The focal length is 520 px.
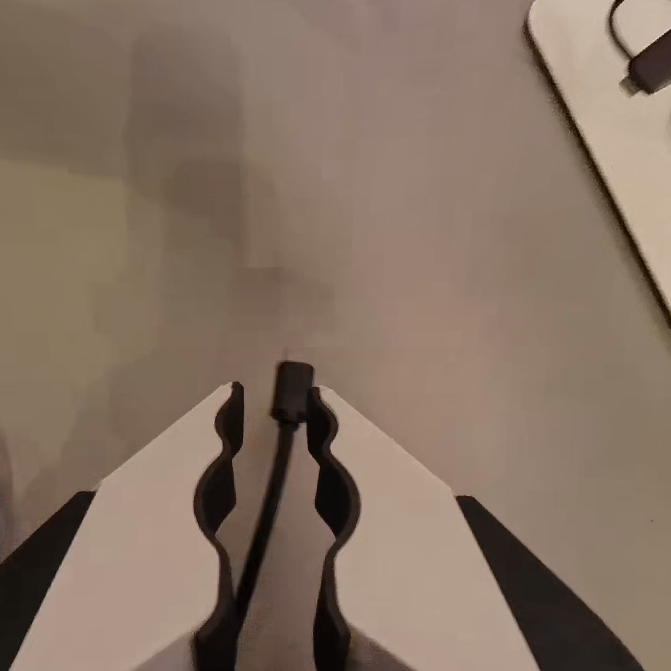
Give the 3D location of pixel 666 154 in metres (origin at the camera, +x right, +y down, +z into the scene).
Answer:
(0.149, -0.077, 0.282)

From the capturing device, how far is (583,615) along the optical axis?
0.071 metres

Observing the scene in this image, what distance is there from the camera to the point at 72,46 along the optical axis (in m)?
0.264

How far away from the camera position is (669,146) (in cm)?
28.4

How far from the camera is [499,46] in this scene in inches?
12.07

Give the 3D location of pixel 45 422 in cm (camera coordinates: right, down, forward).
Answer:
(-10.7, 3.2, 17.7)

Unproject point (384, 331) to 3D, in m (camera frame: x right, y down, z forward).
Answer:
(0.018, 0.001, 0.219)

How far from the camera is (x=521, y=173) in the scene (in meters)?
0.270

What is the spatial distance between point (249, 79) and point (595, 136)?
0.162 meters

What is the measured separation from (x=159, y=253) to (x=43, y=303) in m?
0.050

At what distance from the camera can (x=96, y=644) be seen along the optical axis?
0.189ft

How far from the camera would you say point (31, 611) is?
6.1 centimetres

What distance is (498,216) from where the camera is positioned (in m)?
0.256

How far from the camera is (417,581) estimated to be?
0.241 feet
